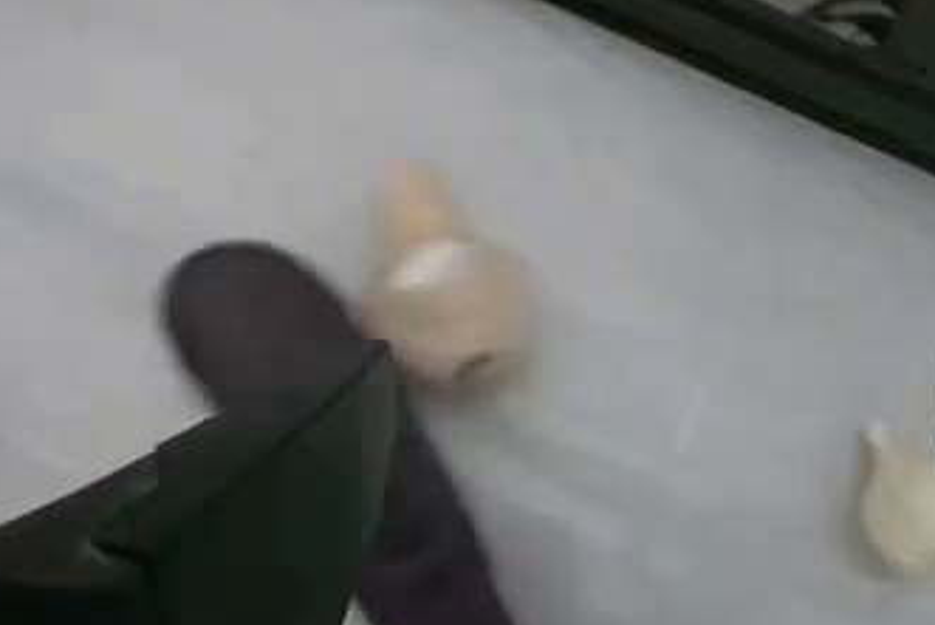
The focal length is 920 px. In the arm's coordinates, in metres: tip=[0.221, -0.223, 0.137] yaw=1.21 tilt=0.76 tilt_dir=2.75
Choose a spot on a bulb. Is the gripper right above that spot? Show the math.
Bulb: at (439, 289)
Going straight down, the gripper lands at: (614, 501)
Offset right in the image ≈ -0.044 m
Offset up in the image ≈ 0.045 m
Image right, in the arm's axes = (cos(yaw), sin(yaw)) = (cos(1.21), sin(1.21)) = (0.353, 0.936)
Image up, in the arm's axes = (-sin(yaw), cos(yaw)) = (-0.936, 0.353)
Move = offset right × image right + offset up × image up = -0.044 × (0.353, 0.936) + 0.045 × (-0.936, 0.353) = (-0.058, -0.025) m
New position = tip + move = (0.221, -0.223) + (-0.058, -0.025) = (0.163, -0.248) m
Distance to move = √((-0.058)² + (-0.025)²) = 0.063 m
Lined up (within 0.02 m)? 0.063 ≥ 0.02, so no
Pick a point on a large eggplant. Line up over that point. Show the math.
Large eggplant: at (269, 329)
Going straight down, the gripper lands at: (614, 501)
Offset right in the image ≈ -0.084 m
Offset up in the image ≈ 0.035 m
Image right, in the arm's axes = (cos(yaw), sin(yaw)) = (cos(1.21), sin(1.21)) = (0.353, 0.936)
Image up, in the arm's axes = (-sin(yaw), cos(yaw)) = (-0.936, 0.353)
Move = offset right × image right + offset up × image up = -0.084 × (0.353, 0.936) + 0.035 × (-0.936, 0.353) = (-0.062, -0.066) m
New position = tip + move = (0.221, -0.223) + (-0.062, -0.066) = (0.159, -0.289) m
Distance to move = √((-0.062)² + (-0.066)²) = 0.091 m
Lined up before moving (within 0.02 m)? 0.091 ≥ 0.02, so no
